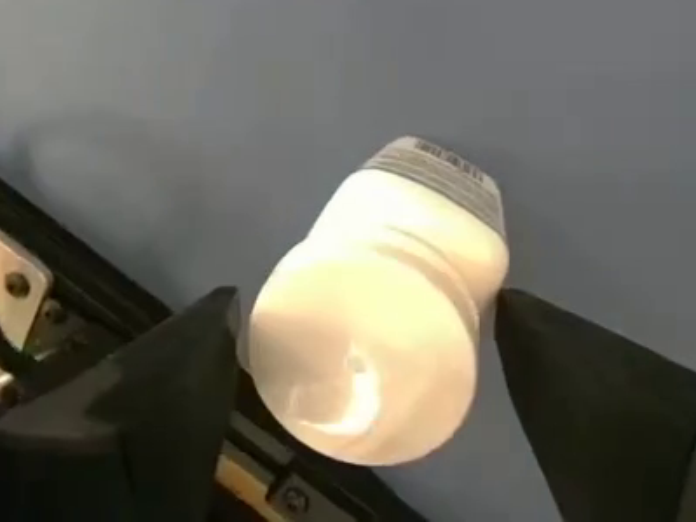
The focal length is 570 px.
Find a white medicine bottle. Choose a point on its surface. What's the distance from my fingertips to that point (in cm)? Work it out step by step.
Where the fingertips would meet: pixel (371, 312), depth ~ 11.0 cm
White medicine bottle: pixel (377, 329), depth ~ 8.2 cm
Ahead = object depth - fingertip depth = 8.2 - 11.0 = -2.8 cm
Right of the fingertips ~ -0.2 cm
Down from the fingertips ~ -0.2 cm
Straight-line distance = sqrt(ahead**2 + right**2 + down**2) = sqrt((-2.8)**2 + (-0.2)**2 + (-0.2)**2) = 2.8 cm
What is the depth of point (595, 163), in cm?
14.5
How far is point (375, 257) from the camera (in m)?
0.081
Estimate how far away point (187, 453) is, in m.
0.075
